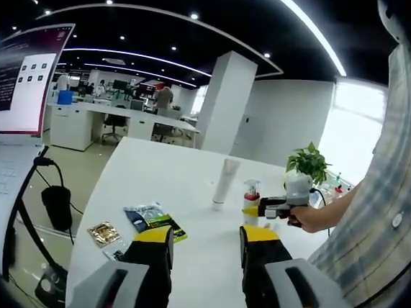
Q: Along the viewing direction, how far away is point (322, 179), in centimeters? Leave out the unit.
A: 96.3
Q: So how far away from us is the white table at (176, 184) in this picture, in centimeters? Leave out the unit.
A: 59.3
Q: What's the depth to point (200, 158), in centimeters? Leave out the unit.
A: 103.0
